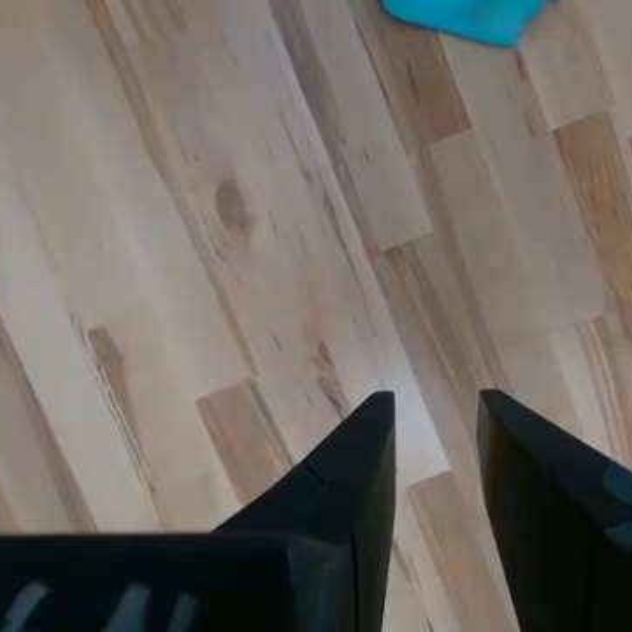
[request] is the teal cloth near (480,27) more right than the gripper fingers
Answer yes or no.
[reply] yes
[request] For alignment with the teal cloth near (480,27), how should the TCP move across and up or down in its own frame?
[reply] Right: 0.043 metres / up: 0.099 metres.
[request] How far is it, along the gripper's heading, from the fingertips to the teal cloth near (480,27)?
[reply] Roughly 0.275 metres.
